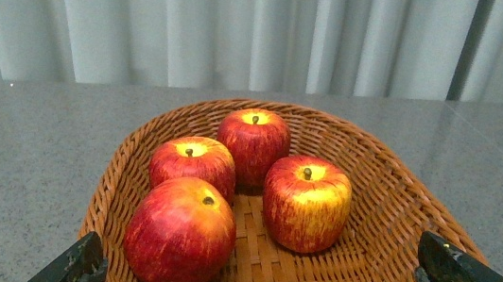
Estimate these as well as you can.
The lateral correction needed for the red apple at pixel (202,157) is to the left.
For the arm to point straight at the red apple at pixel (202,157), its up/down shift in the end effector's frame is 78mm down.
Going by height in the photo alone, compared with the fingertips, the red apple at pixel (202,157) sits higher.
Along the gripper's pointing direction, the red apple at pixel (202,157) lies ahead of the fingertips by 178mm.
